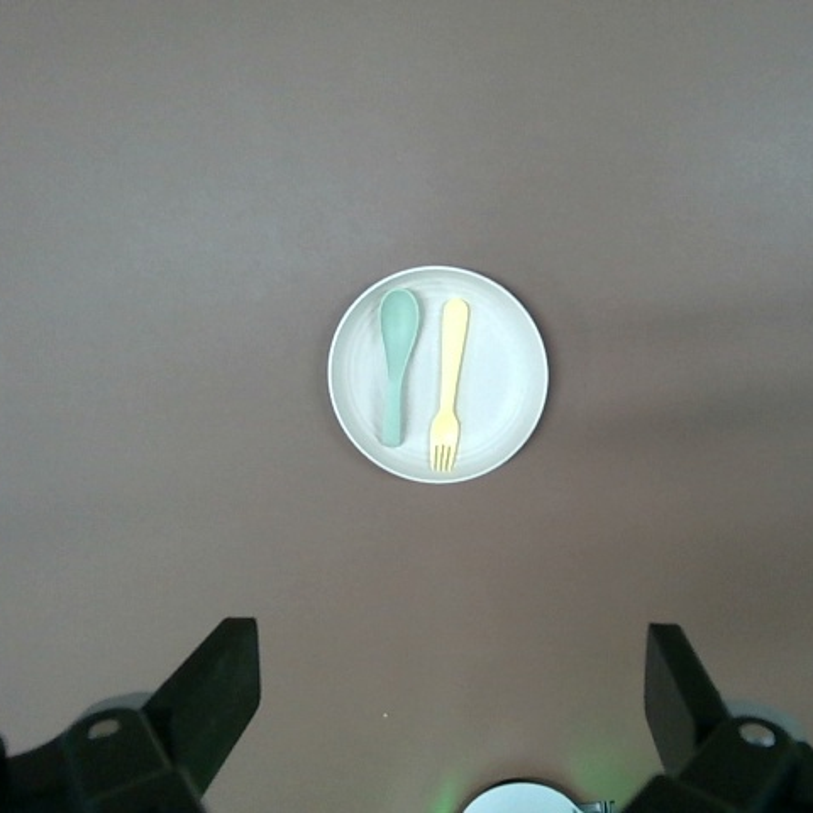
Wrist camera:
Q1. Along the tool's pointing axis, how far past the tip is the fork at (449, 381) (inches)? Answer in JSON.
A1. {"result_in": 17.4}

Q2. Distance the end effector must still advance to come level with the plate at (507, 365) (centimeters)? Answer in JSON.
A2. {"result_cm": 44.4}

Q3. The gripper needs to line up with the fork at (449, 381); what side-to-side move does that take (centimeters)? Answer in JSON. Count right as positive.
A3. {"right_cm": -3.2}

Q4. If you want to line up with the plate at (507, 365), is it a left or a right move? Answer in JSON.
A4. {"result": "right"}

